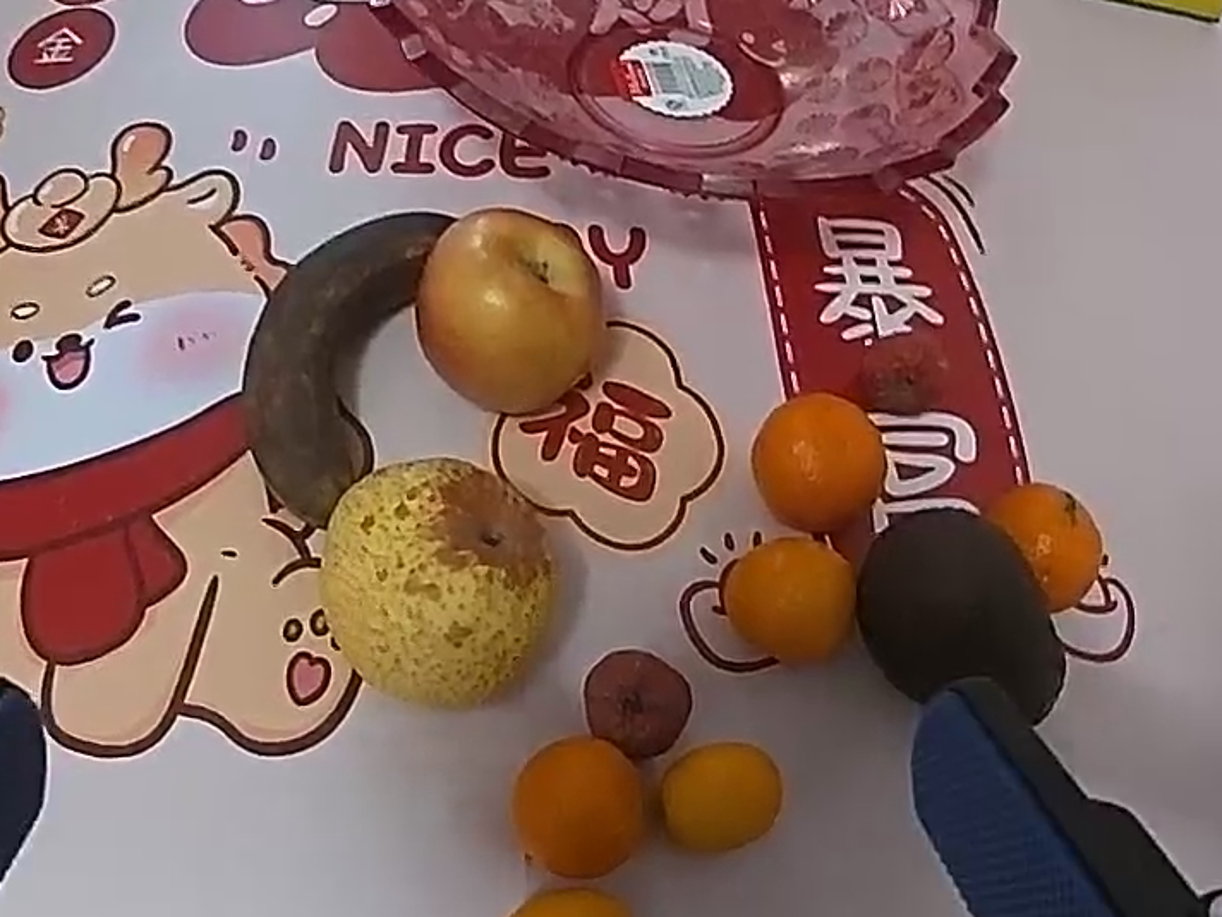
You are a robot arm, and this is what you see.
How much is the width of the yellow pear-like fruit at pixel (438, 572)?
roughly 6.3 centimetres
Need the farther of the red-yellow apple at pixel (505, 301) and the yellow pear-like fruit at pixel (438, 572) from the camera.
The red-yellow apple, it's more distant.
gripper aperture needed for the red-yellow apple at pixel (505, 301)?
It measures about 6.0 centimetres.
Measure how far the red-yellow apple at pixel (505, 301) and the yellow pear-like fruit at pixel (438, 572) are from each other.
Around 9.5 centimetres, point to point.
